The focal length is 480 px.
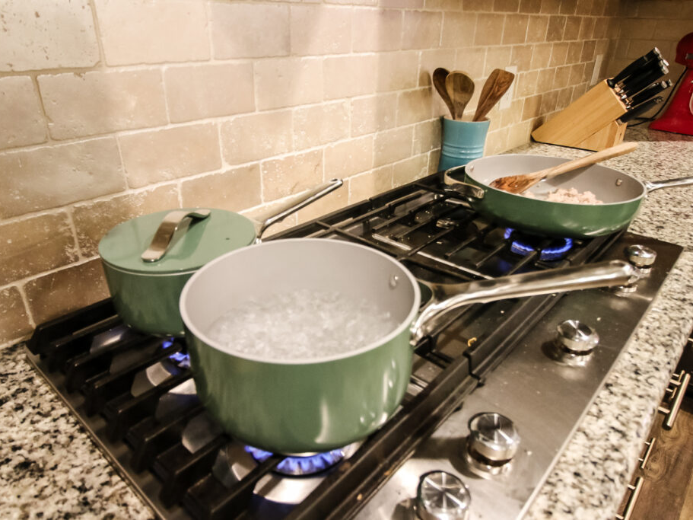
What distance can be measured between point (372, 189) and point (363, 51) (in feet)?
0.96

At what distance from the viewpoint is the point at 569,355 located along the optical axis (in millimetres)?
577

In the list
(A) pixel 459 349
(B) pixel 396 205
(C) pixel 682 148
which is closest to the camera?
(A) pixel 459 349

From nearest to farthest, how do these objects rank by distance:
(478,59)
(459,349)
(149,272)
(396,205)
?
(149,272) < (459,349) < (396,205) < (478,59)

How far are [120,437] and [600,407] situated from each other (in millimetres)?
483

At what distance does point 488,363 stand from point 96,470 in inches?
16.0

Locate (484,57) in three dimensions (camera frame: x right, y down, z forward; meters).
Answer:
(0.37, -0.54, 1.28)

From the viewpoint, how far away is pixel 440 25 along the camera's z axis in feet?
3.55

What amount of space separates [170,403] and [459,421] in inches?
11.7

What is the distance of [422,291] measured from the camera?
54 centimetres

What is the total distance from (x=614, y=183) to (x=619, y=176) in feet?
0.06

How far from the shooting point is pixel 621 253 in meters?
0.83

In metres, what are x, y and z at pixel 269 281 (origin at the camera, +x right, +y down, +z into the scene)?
(-0.09, 0.02, 0.54)

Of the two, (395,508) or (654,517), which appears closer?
(395,508)

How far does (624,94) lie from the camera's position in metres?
1.45

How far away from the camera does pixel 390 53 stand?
99 cm

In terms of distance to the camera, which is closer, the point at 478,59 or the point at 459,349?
the point at 459,349

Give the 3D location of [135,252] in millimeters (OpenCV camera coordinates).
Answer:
(-228, -8, 525)

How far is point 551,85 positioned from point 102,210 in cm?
158

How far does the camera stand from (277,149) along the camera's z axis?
0.84m

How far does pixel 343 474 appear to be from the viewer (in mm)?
388

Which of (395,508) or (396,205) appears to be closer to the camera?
(395,508)

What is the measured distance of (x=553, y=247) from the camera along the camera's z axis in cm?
83
